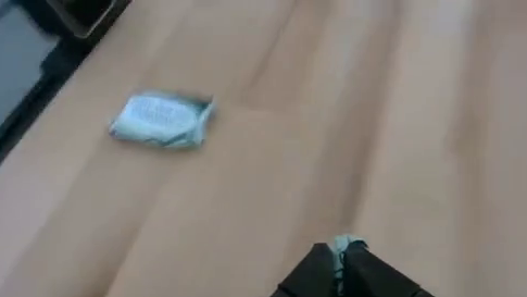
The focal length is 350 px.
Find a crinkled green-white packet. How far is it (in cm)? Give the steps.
Pixel: (161, 120)
Opposite edges: (121, 112), (206, 126)
Apparent span = √((206 - 121)² + (126 - 112)²) = 86 px
Physical span ≈ 4.7 cm
Distance = focal length · physical span / apparent span = 350 · 4.7 / 86 = 19.1 cm
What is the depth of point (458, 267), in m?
0.146
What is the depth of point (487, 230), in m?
0.152
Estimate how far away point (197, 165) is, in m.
0.175
